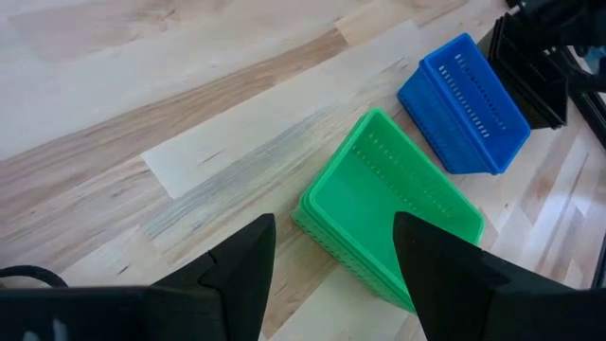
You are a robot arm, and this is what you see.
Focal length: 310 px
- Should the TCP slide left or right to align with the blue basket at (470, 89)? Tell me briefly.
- With respect to the fingers, the blue basket at (470, 89) is located on the right.
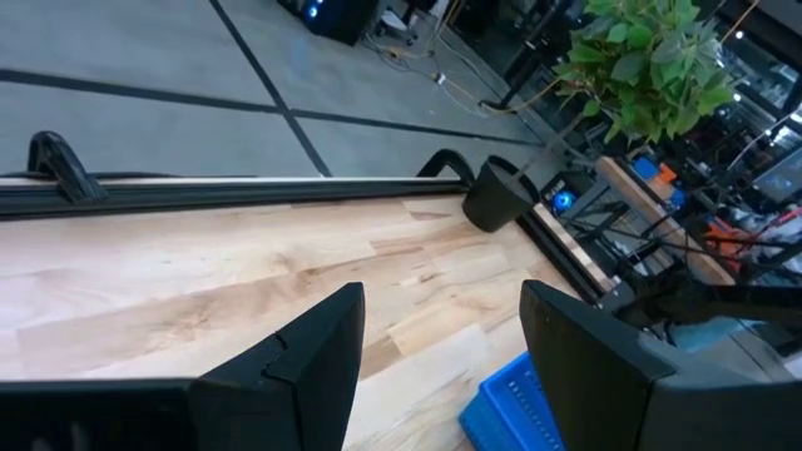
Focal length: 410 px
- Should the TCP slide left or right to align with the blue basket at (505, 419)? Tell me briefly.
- With respect to the fingers, the blue basket at (505, 419) is located on the right.
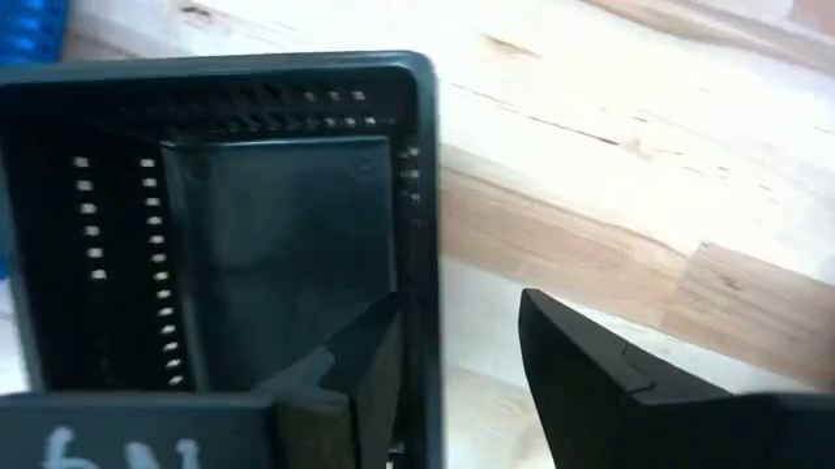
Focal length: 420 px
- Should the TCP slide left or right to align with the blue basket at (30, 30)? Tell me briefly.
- With respect to the fingers, the blue basket at (30, 30) is located on the left.
